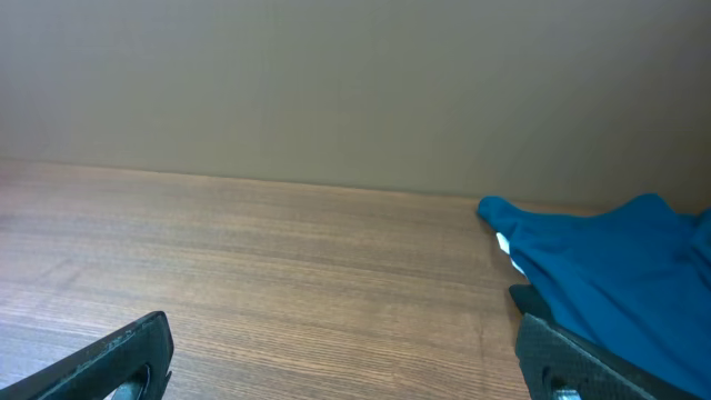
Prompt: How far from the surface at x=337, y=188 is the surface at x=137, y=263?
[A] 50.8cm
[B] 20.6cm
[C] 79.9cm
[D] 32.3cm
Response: [D]

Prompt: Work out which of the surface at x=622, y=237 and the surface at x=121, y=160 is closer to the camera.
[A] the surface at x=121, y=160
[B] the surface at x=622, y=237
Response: [B]

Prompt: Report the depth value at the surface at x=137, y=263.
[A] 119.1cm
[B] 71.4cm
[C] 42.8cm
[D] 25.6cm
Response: [C]

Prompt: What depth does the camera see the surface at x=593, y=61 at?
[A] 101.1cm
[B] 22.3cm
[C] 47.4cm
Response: [C]

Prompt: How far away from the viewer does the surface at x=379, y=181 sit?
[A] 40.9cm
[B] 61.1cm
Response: [B]

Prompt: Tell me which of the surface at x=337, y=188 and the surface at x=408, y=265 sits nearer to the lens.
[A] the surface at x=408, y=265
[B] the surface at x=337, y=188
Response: [A]

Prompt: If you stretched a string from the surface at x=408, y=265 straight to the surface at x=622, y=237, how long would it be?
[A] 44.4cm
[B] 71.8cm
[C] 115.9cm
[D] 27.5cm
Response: [D]

